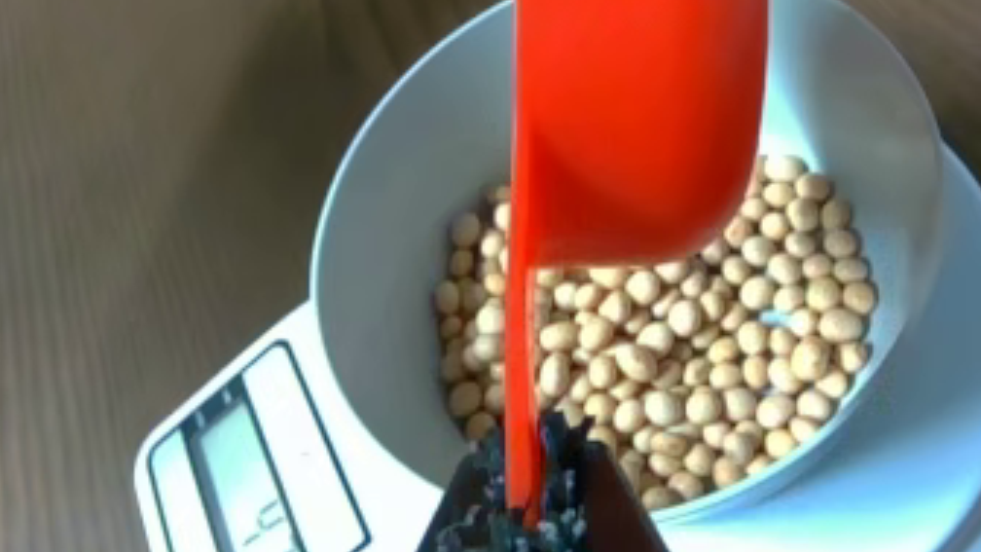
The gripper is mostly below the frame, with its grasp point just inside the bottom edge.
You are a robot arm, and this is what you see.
which direction should the robot hand go, and how much, to face the bowl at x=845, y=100 straight on
I need it in cm.
right by 6.5, then up by 0.9
Is the scale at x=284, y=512 positioned less than 30 centimeters from the arm's fingertips? True or false?
true
Estimate how much forward motion is left before the fingertips draw even with the bowl. I need it in cm. Digits only.
10.6
